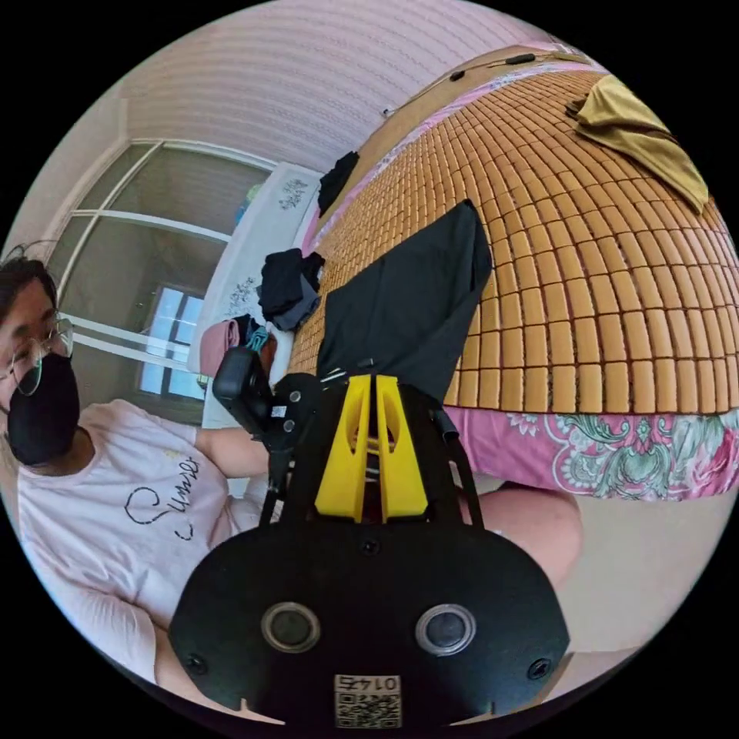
Question: What distance is the spot at pixel (516,376) from the camera at? Use mm.
Answer: 169 mm

Question: Can you tell how far the spot at pixel (537,487) is from the camera? Use mm.
Answer: 150 mm

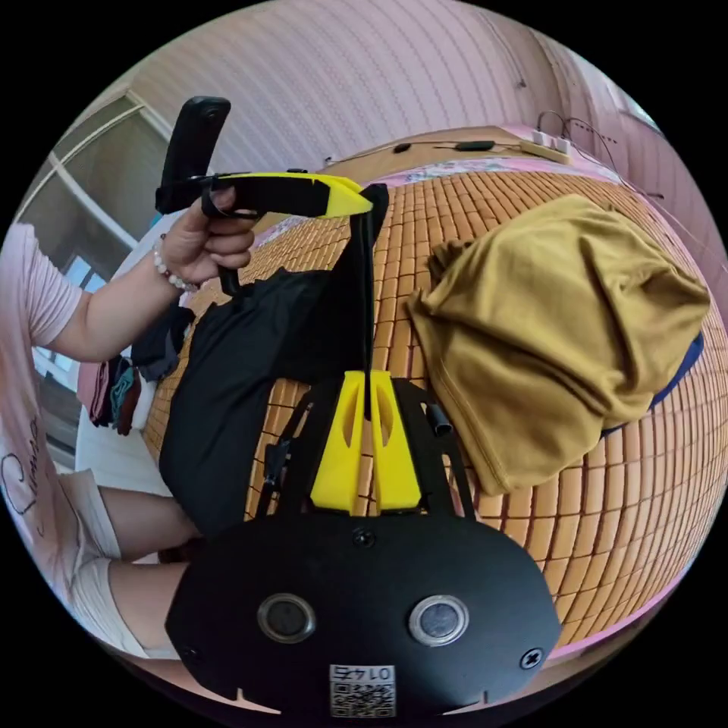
Question: What distance is the spot at pixel (425,187) from the camera at? Use mm.
Answer: 373 mm

Question: Can you tell how far the spot at pixel (242,401) is from the camera? Use mm.
Answer: 304 mm

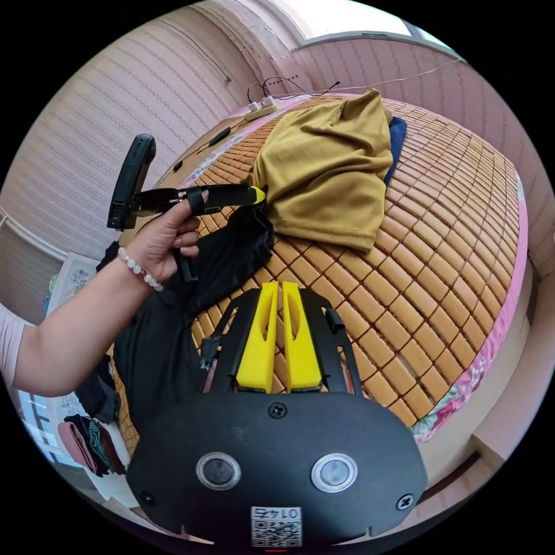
Question: What distance is the spot at pixel (322,241) from the camera at? Use mm.
Answer: 195 mm

Question: Can you tell how far the spot at pixel (294,400) is from the camera? Use mm.
Answer: 46 mm

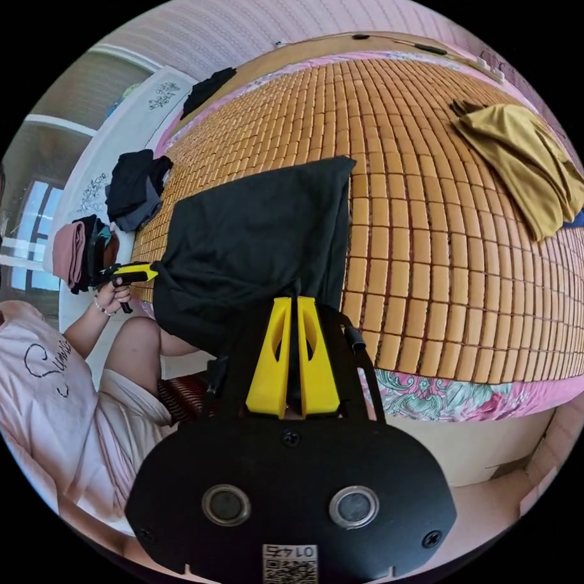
Question: What distance is the spot at pixel (296,175) from the camera at? Use mm.
Answer: 223 mm

Question: Can you tell how far the spot at pixel (196,398) is from the camera? Use mm.
Answer: 414 mm

